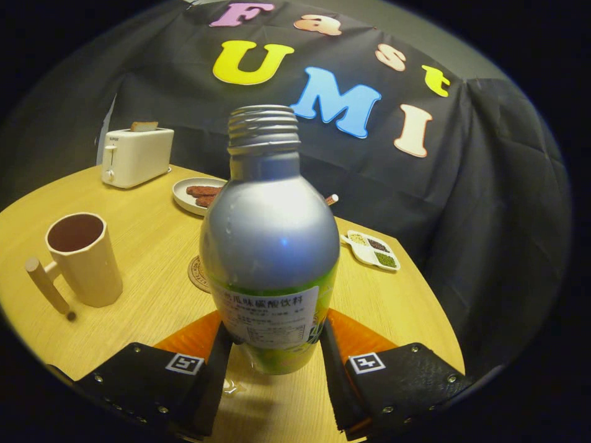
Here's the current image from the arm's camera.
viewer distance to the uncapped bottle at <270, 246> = 67mm
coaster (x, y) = <199, 274>
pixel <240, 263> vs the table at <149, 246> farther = The table at <149, 246>
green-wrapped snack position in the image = Green-wrapped snack not visible
